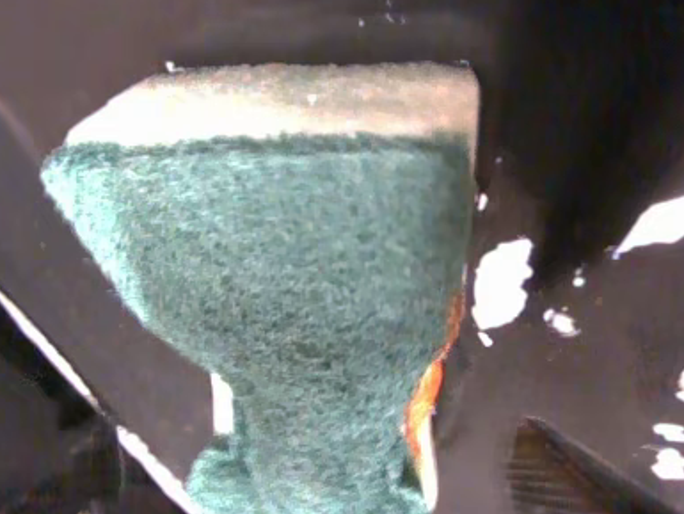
green sponge visible?
yes

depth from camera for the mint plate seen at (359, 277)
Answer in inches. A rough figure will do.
not visible

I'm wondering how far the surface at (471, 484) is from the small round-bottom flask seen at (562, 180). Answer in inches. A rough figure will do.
not in this picture

